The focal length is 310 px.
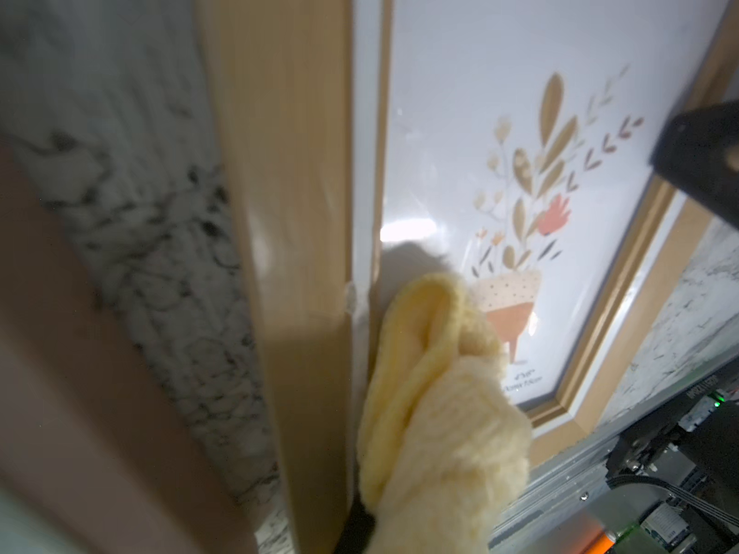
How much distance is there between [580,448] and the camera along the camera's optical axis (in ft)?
0.718

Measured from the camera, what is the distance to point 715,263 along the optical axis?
0.505ft

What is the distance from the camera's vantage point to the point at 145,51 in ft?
0.146

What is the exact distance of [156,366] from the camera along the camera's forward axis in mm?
69

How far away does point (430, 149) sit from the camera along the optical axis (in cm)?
6.1

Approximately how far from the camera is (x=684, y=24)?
67 mm

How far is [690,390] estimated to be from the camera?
0.254 meters

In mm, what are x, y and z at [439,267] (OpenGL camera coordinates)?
(18, 2, -77)

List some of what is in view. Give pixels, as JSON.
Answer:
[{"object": "cloth", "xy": [438, 422]}]

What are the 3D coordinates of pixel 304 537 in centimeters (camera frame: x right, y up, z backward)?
(-1.3, -4.8, -6.1)

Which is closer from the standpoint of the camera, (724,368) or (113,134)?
(113,134)

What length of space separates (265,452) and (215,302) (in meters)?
0.055

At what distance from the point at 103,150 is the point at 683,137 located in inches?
4.93

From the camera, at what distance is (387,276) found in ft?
0.236

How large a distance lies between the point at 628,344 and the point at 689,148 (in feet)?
0.293

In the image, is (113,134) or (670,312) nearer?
(113,134)

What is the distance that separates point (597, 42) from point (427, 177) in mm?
44

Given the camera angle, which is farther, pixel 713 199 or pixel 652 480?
pixel 652 480
